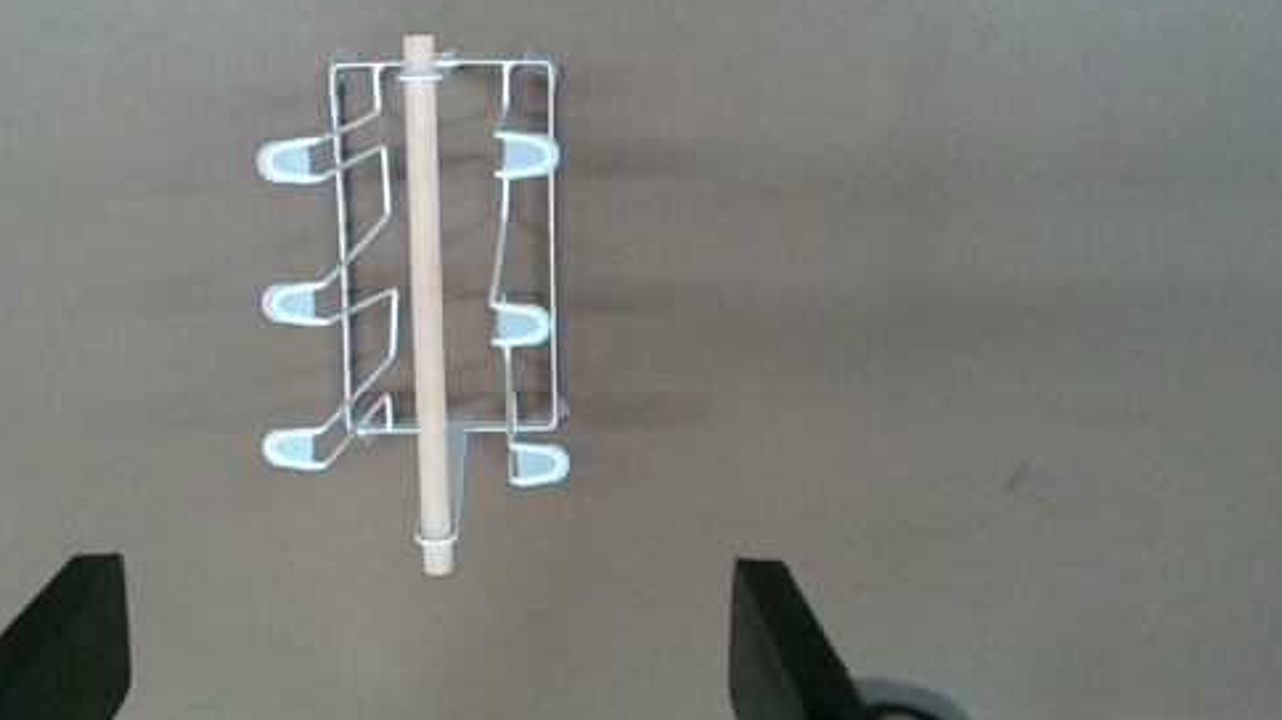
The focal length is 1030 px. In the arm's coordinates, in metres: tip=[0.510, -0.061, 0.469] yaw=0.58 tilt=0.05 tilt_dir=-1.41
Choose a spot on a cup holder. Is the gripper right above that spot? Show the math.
Cup holder: pixel (417, 300)
Spot straight below the gripper: (493, 231)
Gap right in the picture ≈ -0.031 m
Gap up in the picture ≈ -0.007 m
Picture right, in the arm's axes = (cos(yaw), sin(yaw)) = (cos(0.58), sin(0.58)) = (0.836, 0.548)
Picture up, in the arm's axes = (-sin(yaw), cos(yaw)) = (-0.548, 0.836)
Move = gap right × picture right + gap up × picture up = -0.031 × (0.836, 0.548) + (-0.007) × (-0.548, 0.836) = (-0.022, -0.023) m
Goal = tip + move = (0.510, -0.061) + (-0.022, -0.023) = (0.488, -0.084) m
Length of the move = √((-0.022)² + (-0.023)²) = 0.032 m
Lined up (within 0.02 m)? 0.032 ≥ 0.02, so no
